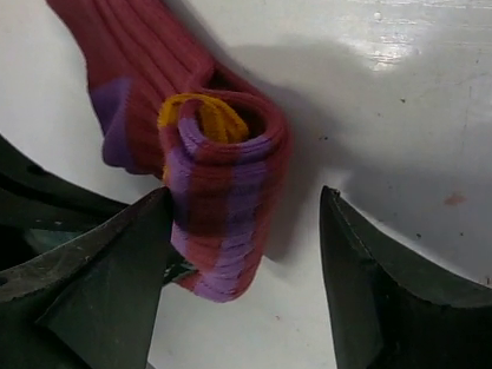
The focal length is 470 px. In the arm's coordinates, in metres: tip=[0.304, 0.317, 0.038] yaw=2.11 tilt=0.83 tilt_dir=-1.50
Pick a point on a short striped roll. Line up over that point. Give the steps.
Short striped roll: pixel (225, 188)
Going straight down, the gripper lands at: (244, 201)
Gap right in the image ≈ -0.001 m
Gap up in the image ≈ 0.008 m
Image right, in the arm's axes = (cos(yaw), sin(yaw)) = (cos(2.11), sin(2.11)) = (-0.513, 0.858)
Image up, in the arm's axes = (-sin(yaw), cos(yaw)) = (-0.858, -0.513)
Move = gap right × image right + gap up × image up = -0.001 × (-0.513, 0.858) + 0.008 × (-0.858, -0.513) = (-0.006, -0.005) m
New position = tip + move = (0.304, 0.317) + (-0.006, -0.005) = (0.298, 0.312) m
Distance to move = √((-0.006)² + (-0.005)²) = 0.008 m
Lined up before moving (within 0.02 m)? 0.008 < 0.02, so yes
